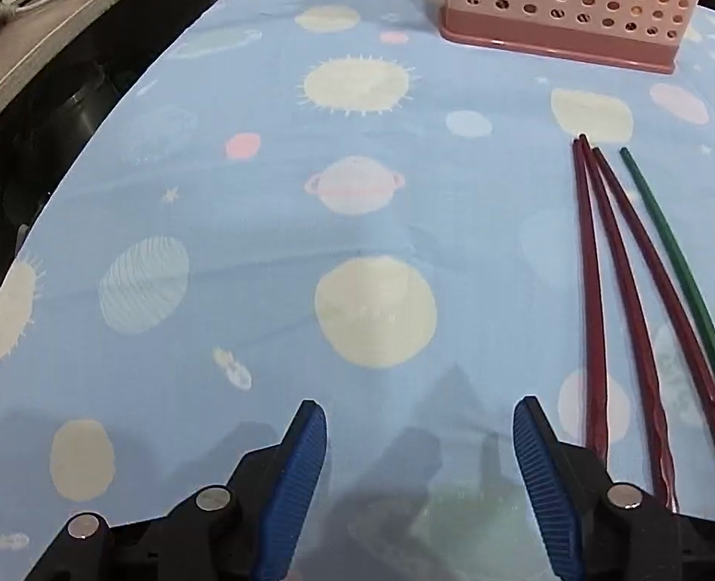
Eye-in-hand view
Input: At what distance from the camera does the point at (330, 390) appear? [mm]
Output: ~162mm
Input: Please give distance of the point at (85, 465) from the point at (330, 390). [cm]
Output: ~10.5cm
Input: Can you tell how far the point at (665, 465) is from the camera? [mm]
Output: ~133mm
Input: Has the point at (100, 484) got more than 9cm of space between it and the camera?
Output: Yes
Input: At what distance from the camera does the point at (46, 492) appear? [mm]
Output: ~146mm
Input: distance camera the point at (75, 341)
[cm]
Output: ~17.9cm
